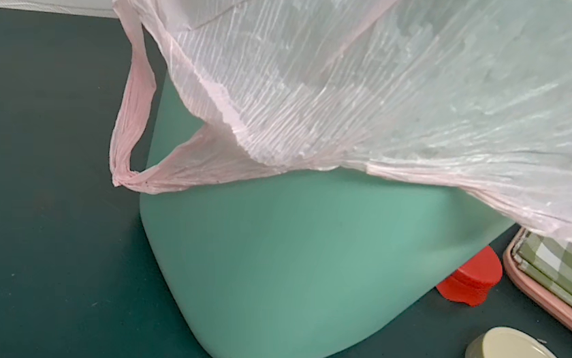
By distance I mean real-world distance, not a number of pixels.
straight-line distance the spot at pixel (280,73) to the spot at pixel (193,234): 13.1 cm
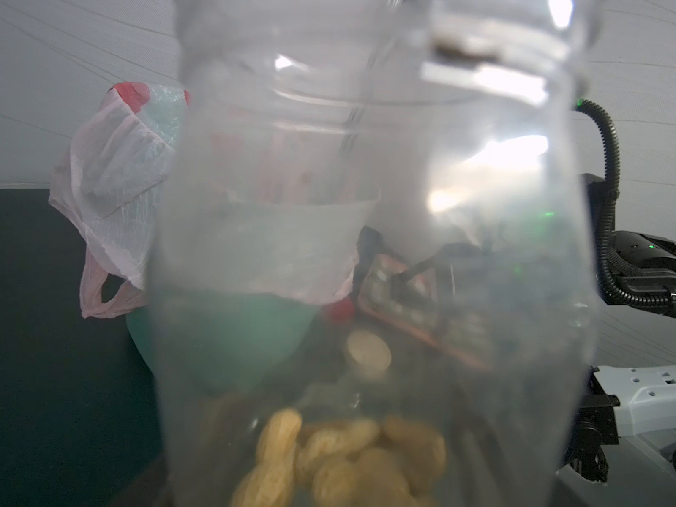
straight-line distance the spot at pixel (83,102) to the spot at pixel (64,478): 49.3 cm
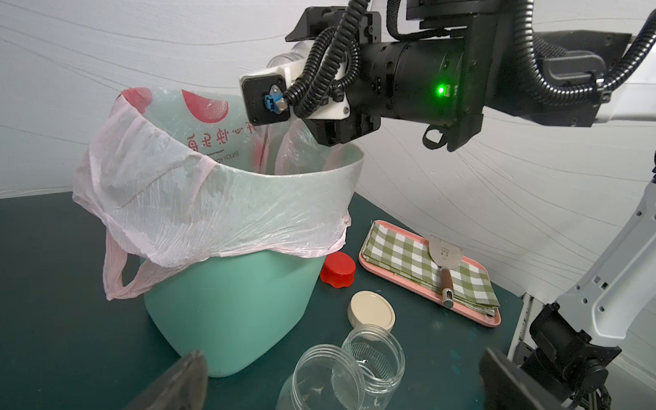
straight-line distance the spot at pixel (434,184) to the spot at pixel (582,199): 32.7 cm
